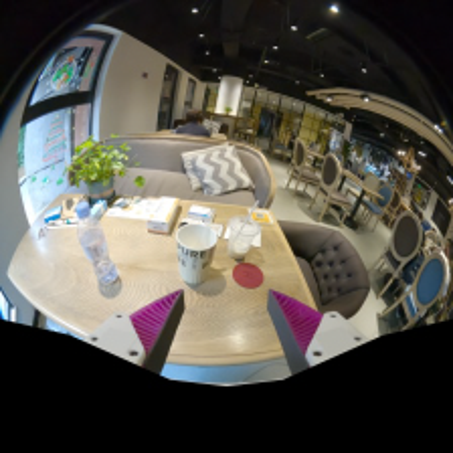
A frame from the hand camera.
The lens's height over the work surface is 0.381 m.
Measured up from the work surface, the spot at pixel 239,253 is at 0.022 m.
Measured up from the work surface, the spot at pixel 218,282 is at 0.000 m.
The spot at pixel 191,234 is 0.107 m above the work surface.
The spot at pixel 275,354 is 0.000 m above the work surface.
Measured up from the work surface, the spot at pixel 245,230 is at 0.093 m.
